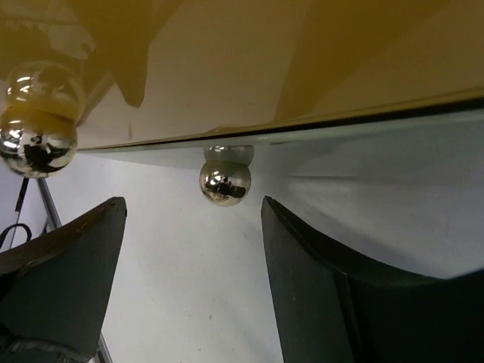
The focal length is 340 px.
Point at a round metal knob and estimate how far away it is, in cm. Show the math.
Pixel: (225, 181)
Opposite edges: (199, 181), (250, 186)
Size in pixels = sqrt((250 - 199)^2 + (186 - 181)^2) = 51 px
Physical size ≈ 2.2 cm
Distance from the camera = focal length * physical size / size in pixels = 340 * 2.2 / 51 = 14.7 cm
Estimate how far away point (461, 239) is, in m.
0.127
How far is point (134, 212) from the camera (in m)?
0.331
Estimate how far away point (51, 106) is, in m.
0.098
